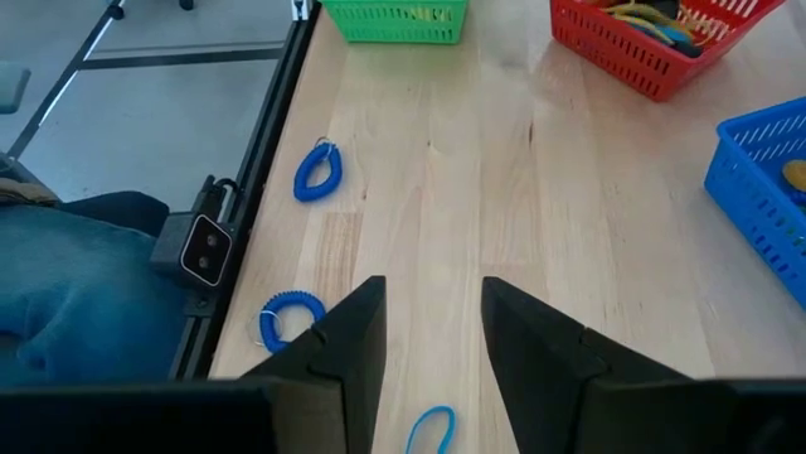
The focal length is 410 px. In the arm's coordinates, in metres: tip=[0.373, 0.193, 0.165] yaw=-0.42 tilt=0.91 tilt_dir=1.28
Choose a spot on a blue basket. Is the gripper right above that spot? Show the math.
Blue basket: pixel (762, 138)
Spot straight below the gripper: (463, 394)
Gap right in the image ≈ 0.218 m
Gap up in the image ≈ 0.154 m
Image right, in the arm's axes = (cos(yaw), sin(yaw)) = (cos(-0.42), sin(-0.42)) = (0.913, -0.408)
Image up, in the arm's axes = (-sin(yaw), cos(yaw)) = (0.408, 0.913)
Move = gap right * image right + gap up * image up = 0.218 * (0.913, -0.408) + 0.154 * (0.408, 0.913) = (0.262, 0.052) m
Goal = tip + move = (0.373, 0.193) + (0.262, 0.052) = (0.635, 0.245) m
Distance to move = sqrt(0.262^2 + 0.052^2) = 0.267 m
Lined up (within 0.02 m)? 0.267 >= 0.02, so no
